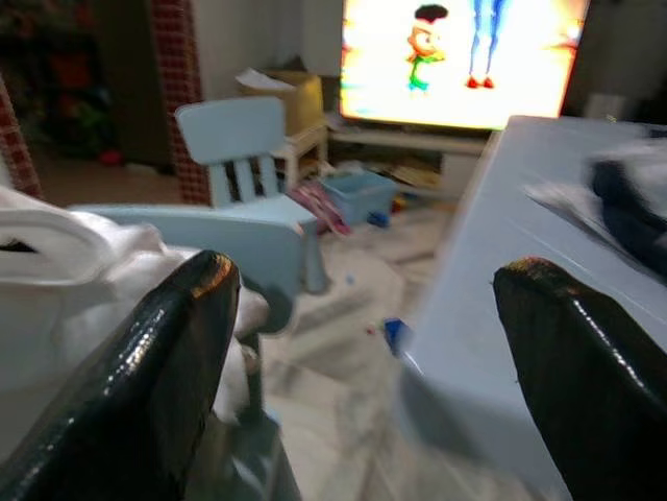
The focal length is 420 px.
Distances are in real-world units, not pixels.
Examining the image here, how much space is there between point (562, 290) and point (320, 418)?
1.069 m

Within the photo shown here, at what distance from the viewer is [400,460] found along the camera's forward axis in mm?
978

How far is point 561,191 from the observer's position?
41.7 centimetres

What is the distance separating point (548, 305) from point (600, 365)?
0.016m

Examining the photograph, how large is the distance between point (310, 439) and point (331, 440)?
0.053m

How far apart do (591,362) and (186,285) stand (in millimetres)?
70

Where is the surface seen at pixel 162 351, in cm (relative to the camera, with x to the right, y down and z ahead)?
(-2.6, 1.6, 6.4)

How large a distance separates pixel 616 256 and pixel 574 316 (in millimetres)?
302

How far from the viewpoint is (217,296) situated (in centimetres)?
8.3

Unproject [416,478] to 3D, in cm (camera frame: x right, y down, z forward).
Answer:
(18.9, 52.5, 94.8)

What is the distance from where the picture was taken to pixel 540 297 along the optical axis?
0.082 meters

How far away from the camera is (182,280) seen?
0.252 ft

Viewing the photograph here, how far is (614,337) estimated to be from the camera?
6.6 cm

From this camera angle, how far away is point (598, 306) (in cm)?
7.3

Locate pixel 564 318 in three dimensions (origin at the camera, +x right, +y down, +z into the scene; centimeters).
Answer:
(4.1, 1.3, 7.4)

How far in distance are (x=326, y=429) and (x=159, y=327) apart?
106.0cm

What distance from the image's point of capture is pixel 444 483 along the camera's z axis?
0.940m

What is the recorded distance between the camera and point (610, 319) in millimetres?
70
